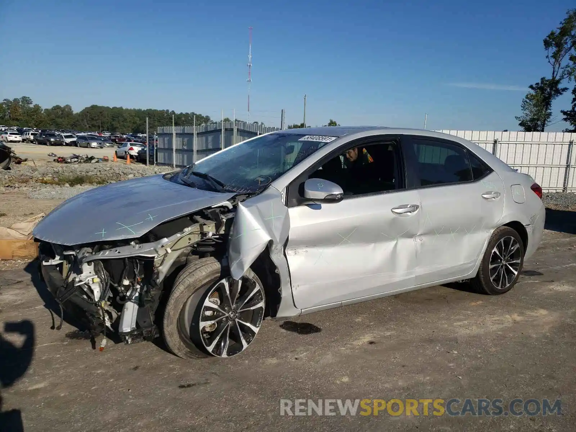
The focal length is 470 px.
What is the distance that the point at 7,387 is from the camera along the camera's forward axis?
3160 millimetres

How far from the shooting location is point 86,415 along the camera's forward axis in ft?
9.38

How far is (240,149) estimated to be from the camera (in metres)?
4.79

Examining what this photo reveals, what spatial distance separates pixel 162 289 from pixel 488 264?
328 centimetres

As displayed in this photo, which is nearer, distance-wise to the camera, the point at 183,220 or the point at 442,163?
the point at 183,220

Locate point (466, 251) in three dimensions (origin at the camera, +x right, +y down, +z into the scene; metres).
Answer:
(1.73, 0.34, 4.58)

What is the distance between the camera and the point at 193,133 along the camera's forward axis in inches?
790

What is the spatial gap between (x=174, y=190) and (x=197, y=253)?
2.19ft

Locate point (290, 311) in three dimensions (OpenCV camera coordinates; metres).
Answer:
(0.02, 0.74, 3.67)

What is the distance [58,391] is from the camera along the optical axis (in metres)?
3.12

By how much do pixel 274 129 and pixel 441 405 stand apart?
12.1m

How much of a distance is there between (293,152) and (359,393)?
6.63 feet

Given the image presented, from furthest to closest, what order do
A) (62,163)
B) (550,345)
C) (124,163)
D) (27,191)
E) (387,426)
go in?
(124,163)
(62,163)
(27,191)
(550,345)
(387,426)

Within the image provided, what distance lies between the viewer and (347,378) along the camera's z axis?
336cm

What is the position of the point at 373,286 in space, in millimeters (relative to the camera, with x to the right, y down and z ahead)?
(724, 593, 4012)

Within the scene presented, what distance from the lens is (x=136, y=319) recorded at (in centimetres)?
325

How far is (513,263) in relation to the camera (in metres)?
5.04

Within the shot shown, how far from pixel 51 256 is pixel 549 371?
387 centimetres

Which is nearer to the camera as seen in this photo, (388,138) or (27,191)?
(388,138)

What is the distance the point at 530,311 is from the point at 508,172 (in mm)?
1433

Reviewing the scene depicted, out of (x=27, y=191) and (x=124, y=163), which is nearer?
(x=27, y=191)

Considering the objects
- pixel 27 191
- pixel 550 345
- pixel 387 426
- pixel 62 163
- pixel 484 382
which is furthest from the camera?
pixel 62 163

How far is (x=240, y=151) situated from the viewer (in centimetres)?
472
